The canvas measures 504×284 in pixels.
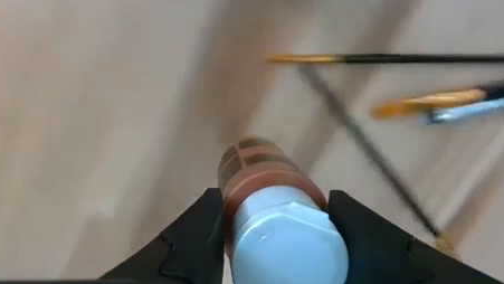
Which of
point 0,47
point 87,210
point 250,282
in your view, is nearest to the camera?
point 250,282

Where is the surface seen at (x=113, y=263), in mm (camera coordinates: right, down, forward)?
(-83, 72, 211)

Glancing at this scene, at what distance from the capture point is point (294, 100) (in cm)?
19.2

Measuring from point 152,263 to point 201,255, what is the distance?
0.035 ft

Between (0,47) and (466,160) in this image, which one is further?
(466,160)

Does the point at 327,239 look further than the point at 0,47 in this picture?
No

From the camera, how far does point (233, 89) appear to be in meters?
0.189

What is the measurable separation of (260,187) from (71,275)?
17.0 centimetres

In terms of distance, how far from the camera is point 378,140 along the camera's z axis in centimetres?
20.0

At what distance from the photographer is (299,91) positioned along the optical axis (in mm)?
191

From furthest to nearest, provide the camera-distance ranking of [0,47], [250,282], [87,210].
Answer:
[87,210], [0,47], [250,282]

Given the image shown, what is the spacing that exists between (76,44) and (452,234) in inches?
9.30

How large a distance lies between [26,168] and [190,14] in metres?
0.122

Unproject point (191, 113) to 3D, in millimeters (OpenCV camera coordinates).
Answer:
(-32, -15, 190)

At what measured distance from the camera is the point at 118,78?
0.602 ft

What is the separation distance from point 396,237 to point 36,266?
0.215 metres

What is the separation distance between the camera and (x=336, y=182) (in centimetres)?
20.5

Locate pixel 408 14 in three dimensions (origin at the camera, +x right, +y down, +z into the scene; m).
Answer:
(0.078, -0.064, 0.184)

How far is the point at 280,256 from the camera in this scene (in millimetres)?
81

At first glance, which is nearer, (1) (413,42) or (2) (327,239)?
(2) (327,239)

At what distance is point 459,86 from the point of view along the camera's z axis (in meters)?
0.195

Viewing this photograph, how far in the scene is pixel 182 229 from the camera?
0.078m

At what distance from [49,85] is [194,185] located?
9.1 centimetres
